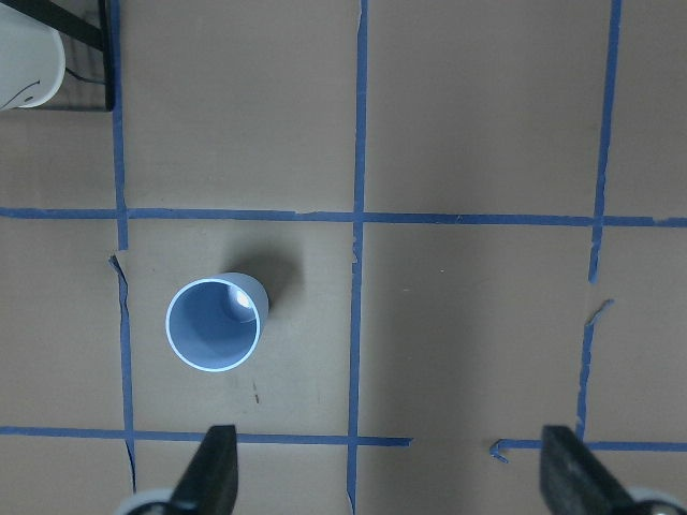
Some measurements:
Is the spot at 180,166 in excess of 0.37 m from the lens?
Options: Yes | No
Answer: Yes
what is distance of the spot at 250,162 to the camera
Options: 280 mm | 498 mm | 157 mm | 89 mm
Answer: 498 mm
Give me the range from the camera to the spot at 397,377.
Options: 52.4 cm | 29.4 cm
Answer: 52.4 cm
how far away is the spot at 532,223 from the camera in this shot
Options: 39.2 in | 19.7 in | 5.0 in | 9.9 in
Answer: 19.7 in
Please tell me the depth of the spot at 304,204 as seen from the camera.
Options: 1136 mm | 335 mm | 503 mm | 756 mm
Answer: 503 mm
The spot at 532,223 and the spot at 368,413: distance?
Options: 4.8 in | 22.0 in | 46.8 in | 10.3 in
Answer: 10.3 in
